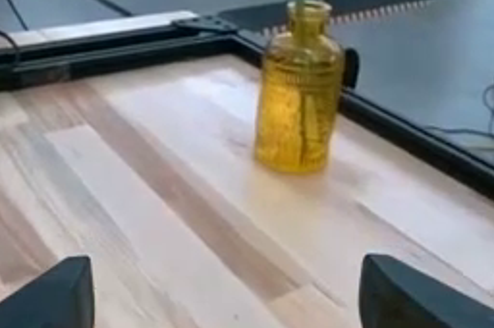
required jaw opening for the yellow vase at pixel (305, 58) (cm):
6.2
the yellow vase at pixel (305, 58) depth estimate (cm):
47.3
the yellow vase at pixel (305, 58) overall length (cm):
13.6
